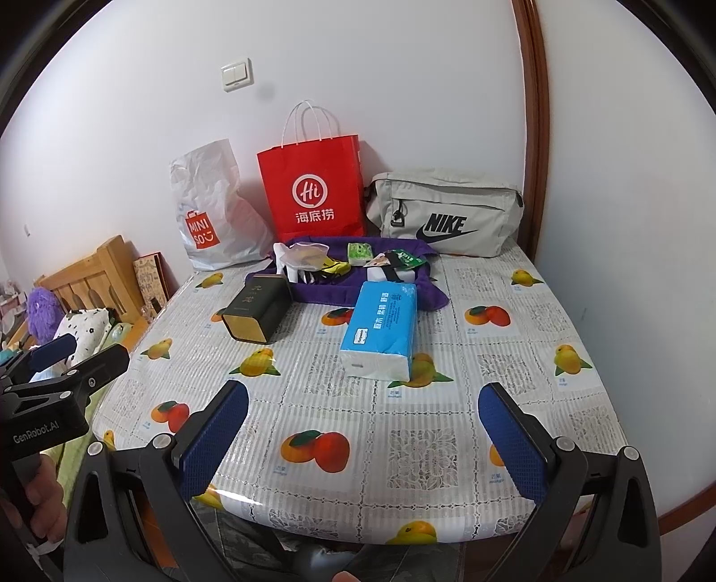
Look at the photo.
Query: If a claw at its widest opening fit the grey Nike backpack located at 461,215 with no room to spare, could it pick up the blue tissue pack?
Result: Yes.
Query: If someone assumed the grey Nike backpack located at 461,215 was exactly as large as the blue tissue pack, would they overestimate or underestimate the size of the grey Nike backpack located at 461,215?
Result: Underestimate.
